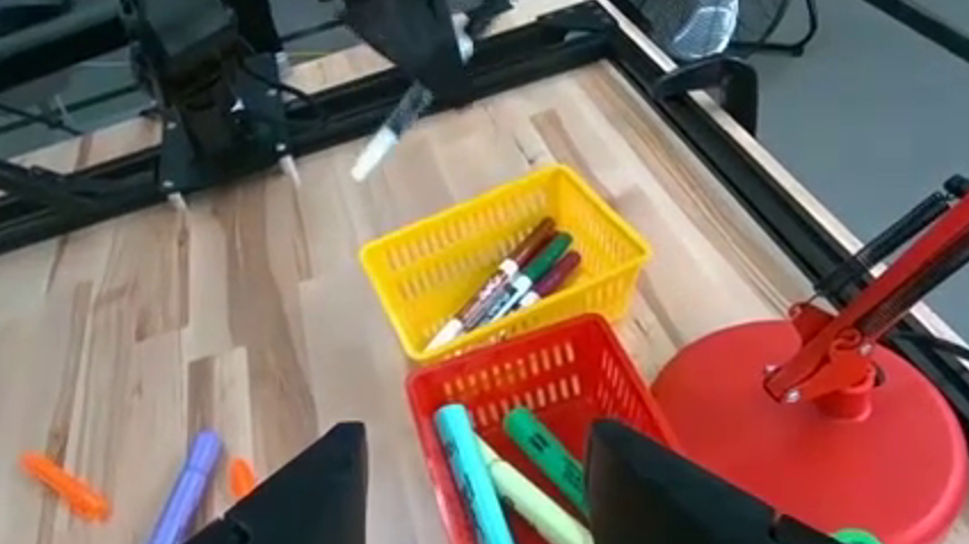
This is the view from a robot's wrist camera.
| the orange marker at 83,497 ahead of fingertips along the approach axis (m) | 0.294 |
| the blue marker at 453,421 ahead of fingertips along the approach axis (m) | 0.257 |
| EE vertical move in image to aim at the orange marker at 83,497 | down |
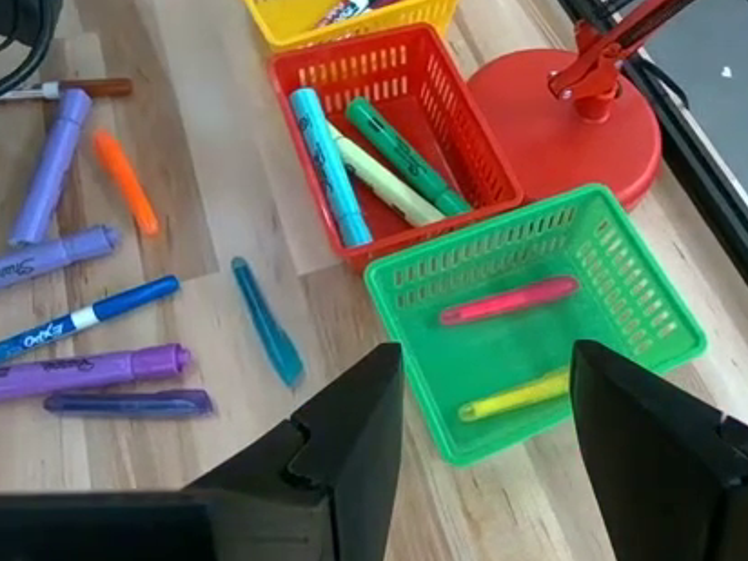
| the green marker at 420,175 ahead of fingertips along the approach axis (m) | 0.283 |
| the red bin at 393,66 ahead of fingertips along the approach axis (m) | 0.333 |
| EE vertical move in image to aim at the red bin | up |
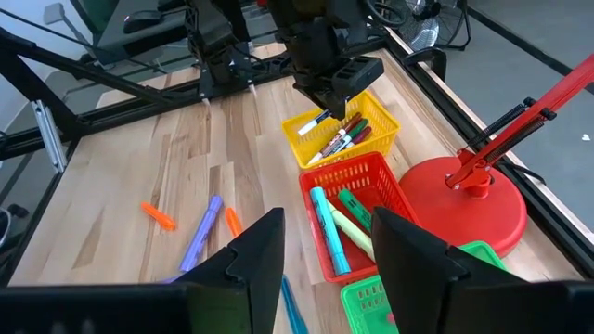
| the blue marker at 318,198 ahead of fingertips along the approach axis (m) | 0.257 |
